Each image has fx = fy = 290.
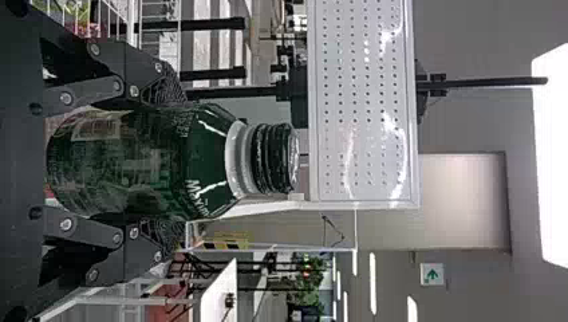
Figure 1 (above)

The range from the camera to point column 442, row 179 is 2.08 metres.
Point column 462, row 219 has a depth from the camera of 2.04 metres.
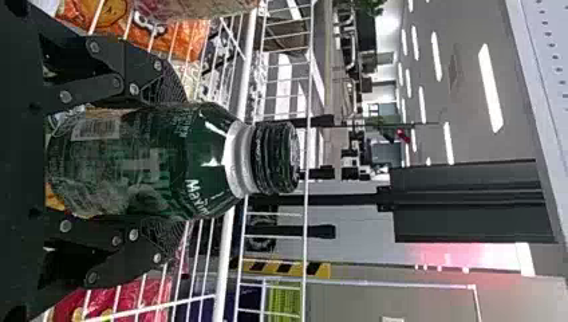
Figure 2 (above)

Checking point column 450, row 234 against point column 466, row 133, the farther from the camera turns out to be point column 466, row 133.
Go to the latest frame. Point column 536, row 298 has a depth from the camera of 1.59 metres.
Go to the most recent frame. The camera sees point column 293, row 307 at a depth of 1.59 metres.
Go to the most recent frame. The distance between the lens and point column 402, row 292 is 1.69 metres.
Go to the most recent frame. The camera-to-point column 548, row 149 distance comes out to 0.29 metres.
